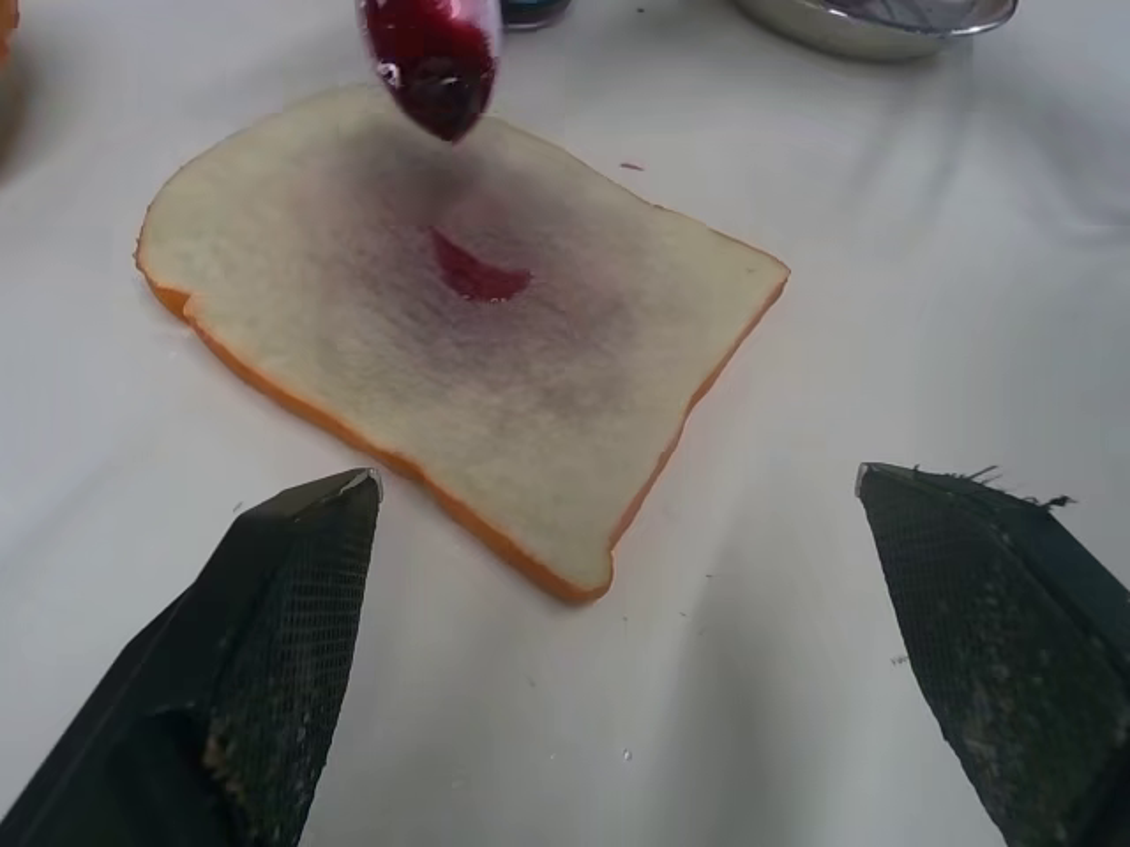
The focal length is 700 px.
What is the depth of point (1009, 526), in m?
0.07
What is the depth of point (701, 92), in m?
0.24
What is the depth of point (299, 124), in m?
0.18
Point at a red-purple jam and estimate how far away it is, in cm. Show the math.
Position in the image: (475, 279)
Opposite edges: (435, 256), (519, 294)
Span in pixels = √((519 − 435)² + (294 − 256)²) = 92 px
Physical span ≈ 2.2 cm
Depth = focal length × physical span / span in pixels = 700 × 2.2 / 92 = 16.7 cm
